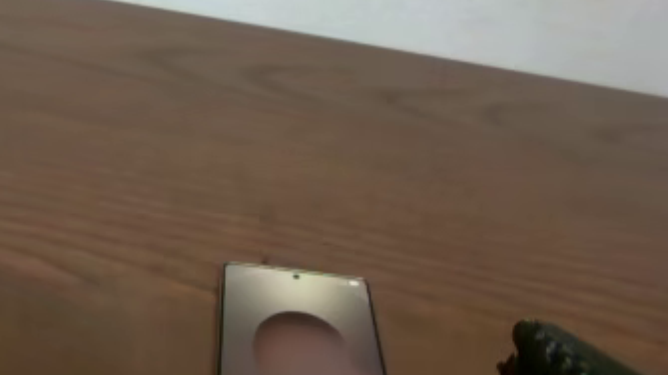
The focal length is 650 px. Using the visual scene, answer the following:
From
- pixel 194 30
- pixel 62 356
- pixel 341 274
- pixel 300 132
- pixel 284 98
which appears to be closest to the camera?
pixel 62 356

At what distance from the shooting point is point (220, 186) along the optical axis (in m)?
0.396

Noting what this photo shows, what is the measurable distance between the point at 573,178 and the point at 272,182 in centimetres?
24.4

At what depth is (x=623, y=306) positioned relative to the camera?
0.412 m

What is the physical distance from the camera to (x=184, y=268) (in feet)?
1.095

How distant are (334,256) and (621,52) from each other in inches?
18.00

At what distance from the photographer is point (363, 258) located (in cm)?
38.1

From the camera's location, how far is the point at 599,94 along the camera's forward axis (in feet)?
2.230

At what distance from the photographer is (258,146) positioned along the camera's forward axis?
0.440 meters

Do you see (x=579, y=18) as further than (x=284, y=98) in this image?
Yes

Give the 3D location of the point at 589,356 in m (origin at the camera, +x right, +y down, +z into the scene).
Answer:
(0.032, 0.021, 0.091)

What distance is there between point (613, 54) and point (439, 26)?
0.603 ft

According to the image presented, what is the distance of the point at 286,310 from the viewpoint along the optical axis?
324 millimetres

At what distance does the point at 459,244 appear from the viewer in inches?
16.32

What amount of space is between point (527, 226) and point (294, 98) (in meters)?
0.190

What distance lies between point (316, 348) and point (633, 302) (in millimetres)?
208

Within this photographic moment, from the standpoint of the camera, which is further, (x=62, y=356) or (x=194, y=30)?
(x=194, y=30)

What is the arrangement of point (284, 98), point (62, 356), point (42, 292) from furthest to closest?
point (284, 98) > point (42, 292) > point (62, 356)

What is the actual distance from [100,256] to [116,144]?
0.101m

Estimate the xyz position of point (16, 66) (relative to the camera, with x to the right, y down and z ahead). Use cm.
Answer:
(-23.0, -8.7, 43.7)

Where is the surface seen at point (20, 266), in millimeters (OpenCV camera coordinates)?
(-153, 39, 302)

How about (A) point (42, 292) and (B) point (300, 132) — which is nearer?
(A) point (42, 292)

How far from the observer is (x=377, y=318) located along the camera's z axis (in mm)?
348
